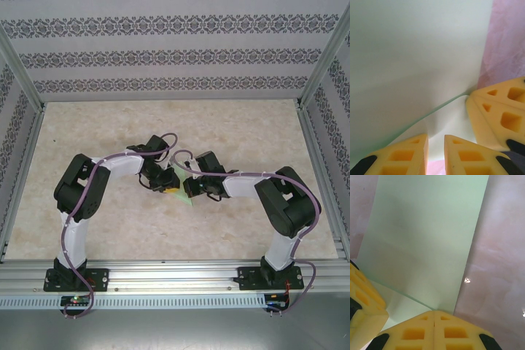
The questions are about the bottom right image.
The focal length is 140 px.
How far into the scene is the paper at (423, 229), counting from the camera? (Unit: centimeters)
10.7 cm
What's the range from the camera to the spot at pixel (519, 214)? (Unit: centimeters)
8.8 cm
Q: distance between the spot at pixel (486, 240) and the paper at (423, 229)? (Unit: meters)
0.045 m
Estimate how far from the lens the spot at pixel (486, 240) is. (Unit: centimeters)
9.2 cm
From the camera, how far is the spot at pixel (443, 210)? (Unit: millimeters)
104 mm
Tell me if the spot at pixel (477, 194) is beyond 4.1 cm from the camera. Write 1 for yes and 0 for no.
1
